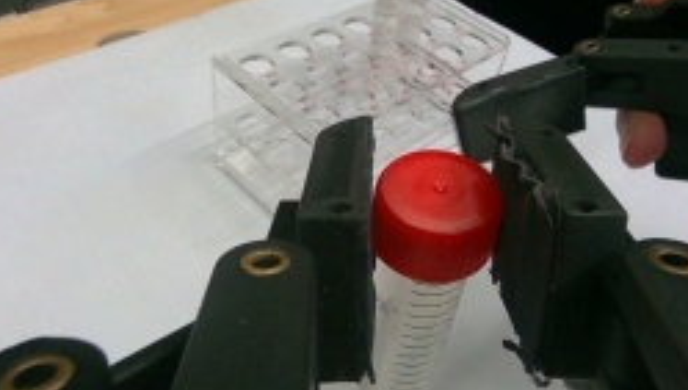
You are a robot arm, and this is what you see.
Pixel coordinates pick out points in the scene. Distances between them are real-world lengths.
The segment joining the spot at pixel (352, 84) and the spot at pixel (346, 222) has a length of 23.9 cm.
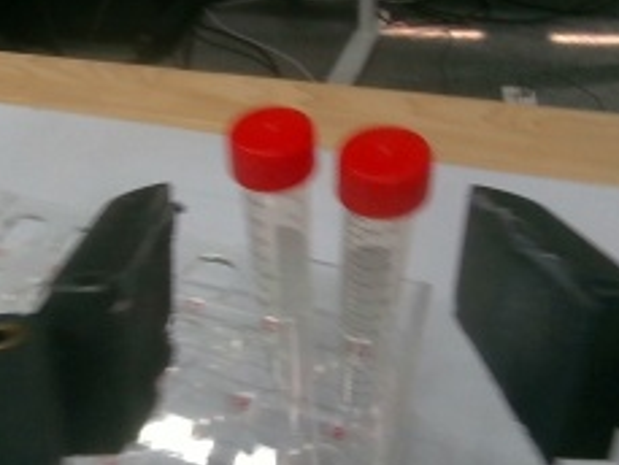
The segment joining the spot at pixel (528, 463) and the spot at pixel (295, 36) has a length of 167.8 cm.
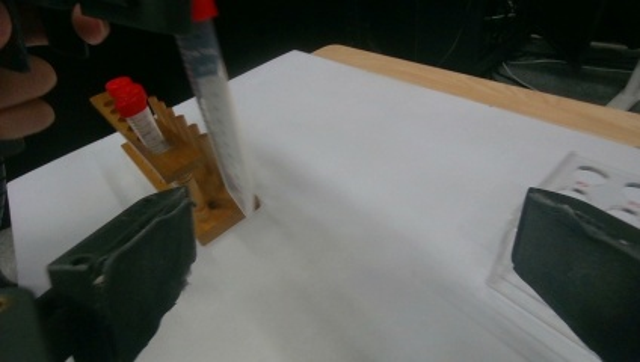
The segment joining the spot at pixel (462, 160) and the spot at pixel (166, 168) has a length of 27.4 cm.
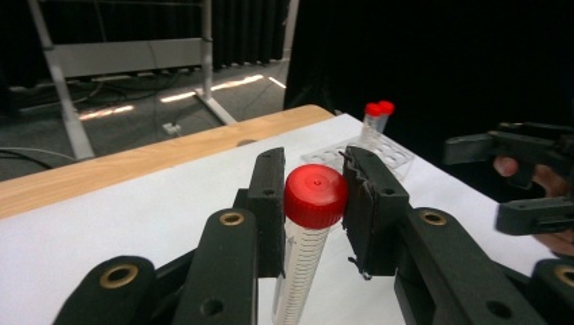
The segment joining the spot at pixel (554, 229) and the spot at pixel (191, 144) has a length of 48.5 cm.
